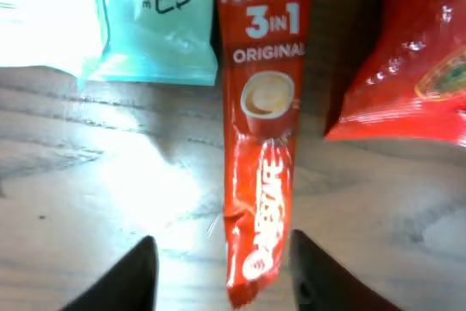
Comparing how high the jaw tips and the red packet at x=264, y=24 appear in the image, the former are lower.
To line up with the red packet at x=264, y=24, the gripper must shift right.
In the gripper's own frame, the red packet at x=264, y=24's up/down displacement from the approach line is 7.2cm up.
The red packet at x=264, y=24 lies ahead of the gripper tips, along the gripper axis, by 1.7cm.
